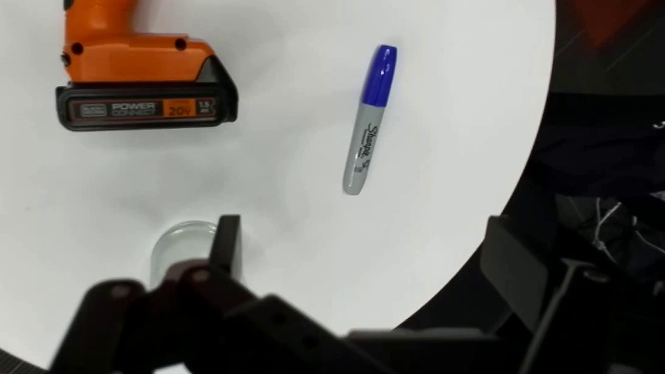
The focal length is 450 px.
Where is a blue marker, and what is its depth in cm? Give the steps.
Location: (383, 68)
Edges: (349, 193), (388, 46)
Size in pixels = √((388 − 349)² + (193 − 46)²) = 152 px
True size ≈ 13.4 cm
Distance from the camera = focal length × true size ÷ size in pixels = 450 × 13.4 ÷ 152 = 39.7 cm
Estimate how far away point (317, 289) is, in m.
0.464
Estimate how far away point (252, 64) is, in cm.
36.1
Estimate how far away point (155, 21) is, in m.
0.332
